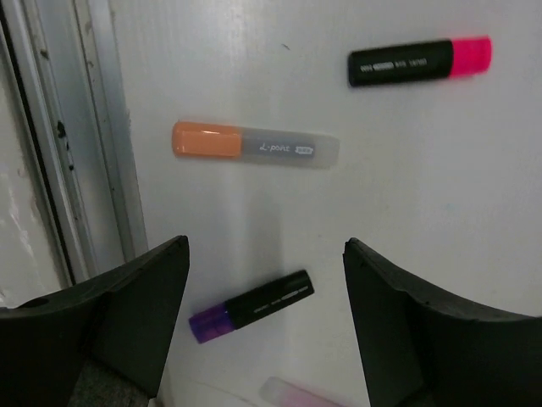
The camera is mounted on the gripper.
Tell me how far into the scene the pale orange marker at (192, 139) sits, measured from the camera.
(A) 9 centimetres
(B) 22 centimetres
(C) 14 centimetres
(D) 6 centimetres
B
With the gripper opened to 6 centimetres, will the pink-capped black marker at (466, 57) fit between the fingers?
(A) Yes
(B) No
A
